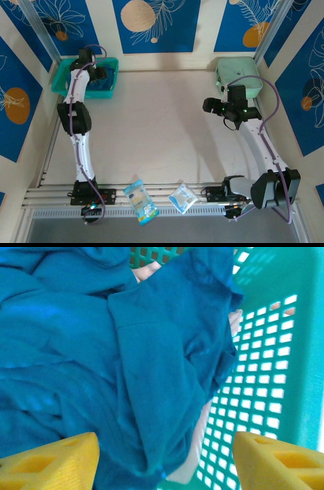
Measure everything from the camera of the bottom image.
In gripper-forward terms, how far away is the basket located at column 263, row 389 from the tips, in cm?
about 6.1 cm

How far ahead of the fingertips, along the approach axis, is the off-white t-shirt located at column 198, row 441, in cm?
about 6.8 cm

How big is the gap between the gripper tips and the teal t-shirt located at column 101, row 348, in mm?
about 79 mm

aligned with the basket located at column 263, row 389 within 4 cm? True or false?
false

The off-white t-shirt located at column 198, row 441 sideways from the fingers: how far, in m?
right by 0.032 m

